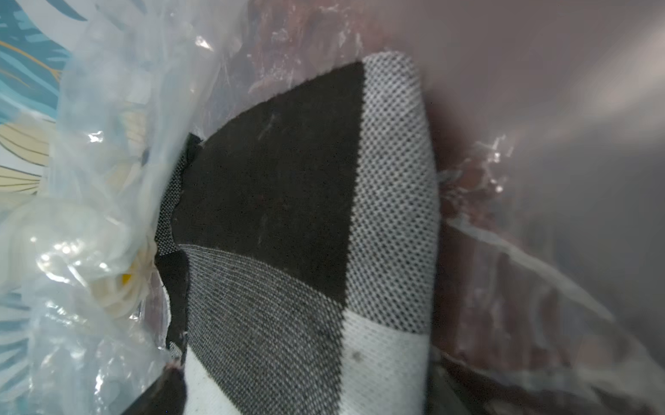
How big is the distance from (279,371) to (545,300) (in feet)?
0.305

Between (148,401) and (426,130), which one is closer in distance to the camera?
(148,401)

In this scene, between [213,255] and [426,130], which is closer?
[426,130]

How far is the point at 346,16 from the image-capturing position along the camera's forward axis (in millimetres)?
145

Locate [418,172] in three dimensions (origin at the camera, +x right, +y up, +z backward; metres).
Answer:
(0.026, 0.010, -0.094)

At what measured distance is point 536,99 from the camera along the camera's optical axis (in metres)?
0.089

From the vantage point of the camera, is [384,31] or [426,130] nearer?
[426,130]

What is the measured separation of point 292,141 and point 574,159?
0.094 meters

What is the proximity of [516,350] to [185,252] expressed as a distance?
7.89 inches

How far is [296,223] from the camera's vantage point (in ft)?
0.385

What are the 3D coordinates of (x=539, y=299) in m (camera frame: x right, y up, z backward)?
(0.055, -0.023, -0.084)

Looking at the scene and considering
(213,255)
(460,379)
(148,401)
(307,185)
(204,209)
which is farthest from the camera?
(204,209)

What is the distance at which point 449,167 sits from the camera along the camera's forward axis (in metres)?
0.104

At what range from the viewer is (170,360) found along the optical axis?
246 millimetres

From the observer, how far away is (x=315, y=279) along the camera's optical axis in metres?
0.106

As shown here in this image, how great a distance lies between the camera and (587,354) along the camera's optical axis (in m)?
0.076

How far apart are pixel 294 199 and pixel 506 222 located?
0.074m

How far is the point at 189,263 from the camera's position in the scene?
205 millimetres

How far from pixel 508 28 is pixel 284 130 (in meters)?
0.088

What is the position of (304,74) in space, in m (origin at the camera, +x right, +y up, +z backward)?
(-0.017, 0.070, -0.164)

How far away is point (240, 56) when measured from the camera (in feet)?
0.731

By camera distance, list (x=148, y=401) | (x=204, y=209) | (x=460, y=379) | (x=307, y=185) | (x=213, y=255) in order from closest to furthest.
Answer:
1. (x=148, y=401)
2. (x=460, y=379)
3. (x=307, y=185)
4. (x=213, y=255)
5. (x=204, y=209)

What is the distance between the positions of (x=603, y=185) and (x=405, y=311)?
56 millimetres
